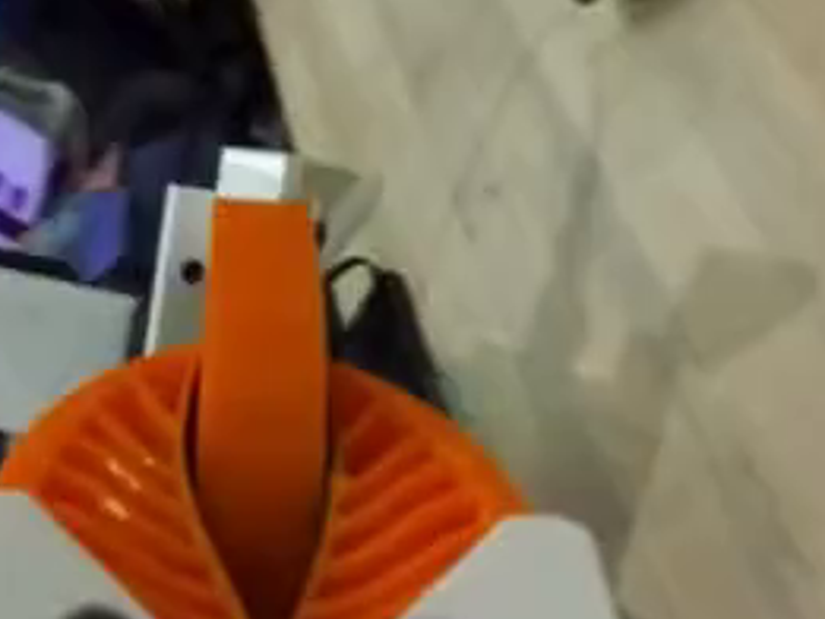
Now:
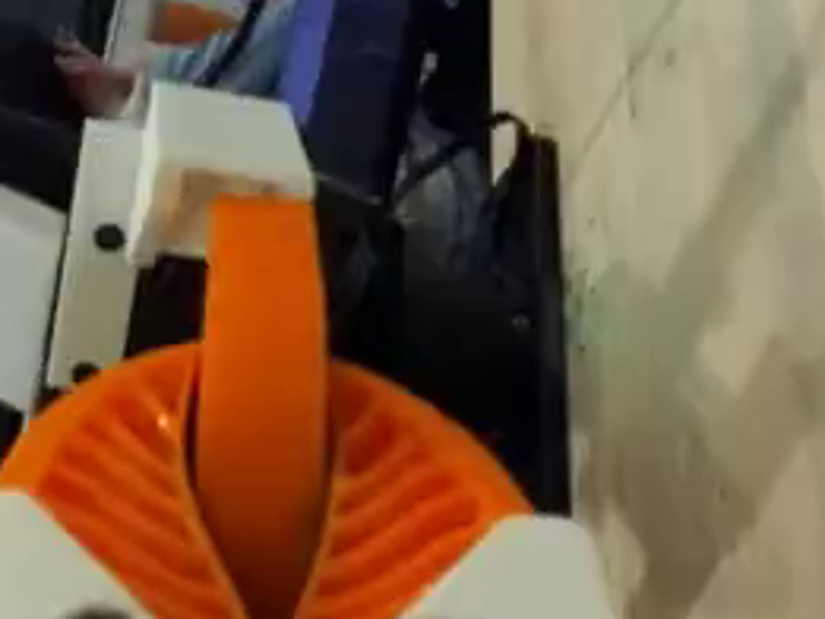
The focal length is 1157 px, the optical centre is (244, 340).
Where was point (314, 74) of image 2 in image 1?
hidden
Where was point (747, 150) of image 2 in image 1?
[573, 231]
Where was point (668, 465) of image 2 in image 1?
[563, 466]
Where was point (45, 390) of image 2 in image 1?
hidden
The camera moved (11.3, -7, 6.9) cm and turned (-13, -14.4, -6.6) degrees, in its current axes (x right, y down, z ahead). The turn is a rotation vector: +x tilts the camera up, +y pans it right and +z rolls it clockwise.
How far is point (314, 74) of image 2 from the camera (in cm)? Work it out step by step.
In image 1: hidden, so can't triangulate
Depth ≈ 102.0 cm
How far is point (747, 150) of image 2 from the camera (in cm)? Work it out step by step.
In image 1: (573, 231)
Lens distortion: small
With the camera's turn undone = (573, 231) rotated by (13, 14.4, 6.6) degrees = (976, -10)
Parallax in x = 976 - 747 = 229 px
Pixels from centre = 976 - 244 = 732 px
Depth = (focal length * move right - pixels from centre * move ahead) / parallax = (1157 * 11.3 - 732 * 6.9) / 229 = (13074.1 - 5050.8) / 229 = 8023.3 / 229 = 35.0 cm
